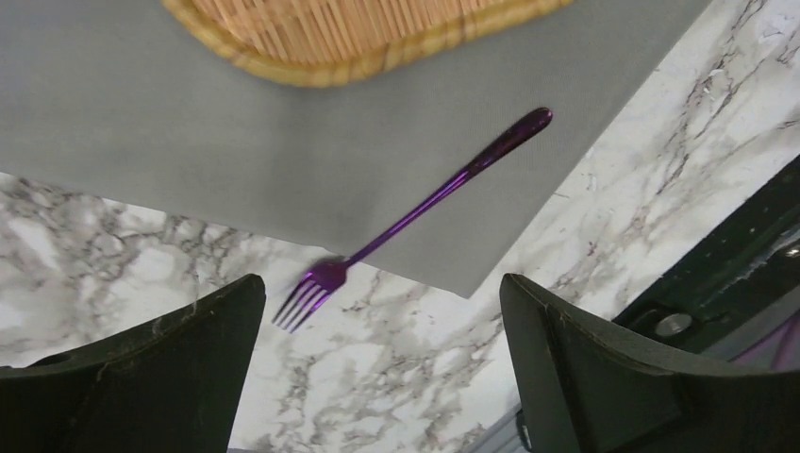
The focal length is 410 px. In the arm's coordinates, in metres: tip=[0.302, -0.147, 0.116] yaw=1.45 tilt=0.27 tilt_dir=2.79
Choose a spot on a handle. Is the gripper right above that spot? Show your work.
Handle: pixel (534, 122)
Where the gripper would land: (378, 169)
Offset right in the image ≈ 0.080 m
Offset up in the image ≈ 0.028 m
Image right, in the arm's axes = (cos(yaw), sin(yaw)) = (cos(1.45), sin(1.45)) = (0.121, 0.993)
Image up, in the arm's axes = (-sin(yaw), cos(yaw)) = (-0.993, 0.121)
Move = offset right × image right + offset up × image up = 0.080 × (0.121, 0.993) + 0.028 × (-0.993, 0.121) = (-0.018, 0.083) m
Target = tip + move = (0.302, -0.147) + (-0.018, 0.083) = (0.284, -0.064) m
Length of the move = √((-0.018)² + 0.083²) = 0.085 m
Lined up (within 0.02 m)? 0.085 ≥ 0.02, so no
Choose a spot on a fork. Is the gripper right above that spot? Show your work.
Fork: pixel (324, 280)
Where the gripper would land: (378, 169)
Offset right in the image ≈ -0.039 m
Offset up in the image ≈ -0.084 m
Image right, in the arm's axes = (cos(yaw), sin(yaw)) = (cos(1.45), sin(1.45)) = (0.121, 0.993)
Image up, in the arm's axes = (-sin(yaw), cos(yaw)) = (-0.993, 0.121)
Move = offset right × image right + offset up × image up = -0.039 × (0.121, 0.993) + (-0.084) × (-0.993, 0.121) = (0.079, -0.049) m
Target = tip + move = (0.302, -0.147) + (0.079, -0.049) = (0.381, -0.196) m
Length of the move = √(0.079² + (-0.049)²) = 0.093 m
Lined up (within 0.02 m)? 0.093 ≥ 0.02, so no
